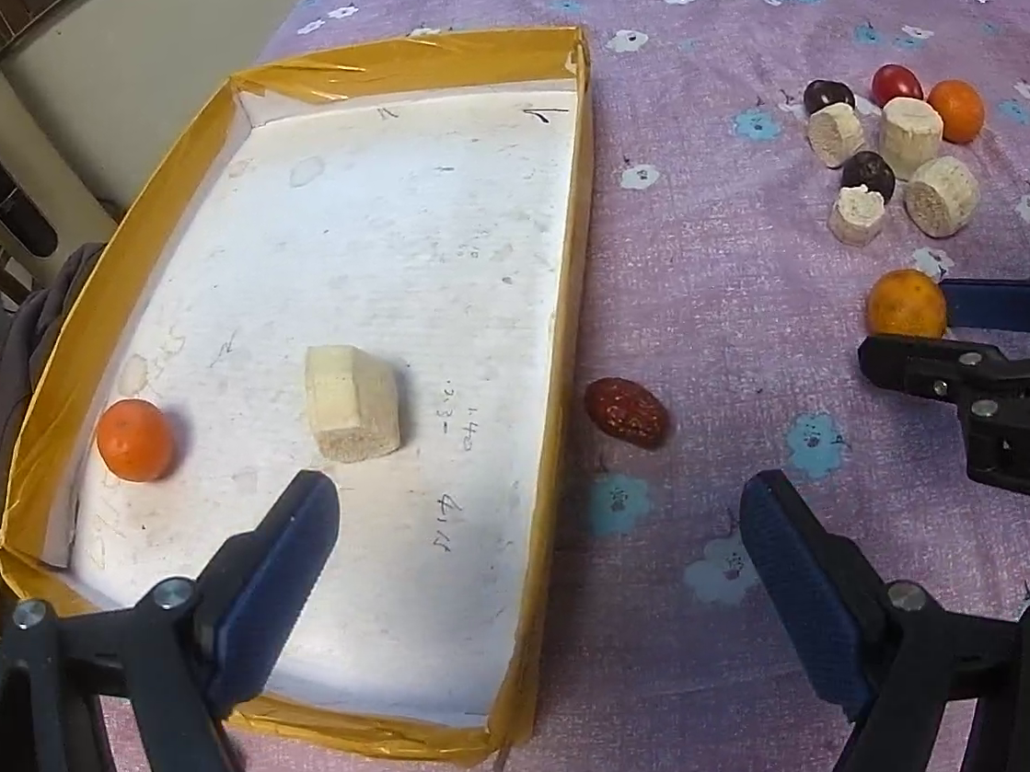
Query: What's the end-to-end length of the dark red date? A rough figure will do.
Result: Around 3 cm, longest side.
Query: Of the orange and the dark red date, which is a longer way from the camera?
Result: The orange, it's more distant.
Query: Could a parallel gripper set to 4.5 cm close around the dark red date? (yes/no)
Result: yes
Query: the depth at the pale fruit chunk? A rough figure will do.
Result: I'd estimate 17 cm.
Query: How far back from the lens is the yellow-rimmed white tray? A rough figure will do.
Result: I'd estimate 18 cm.
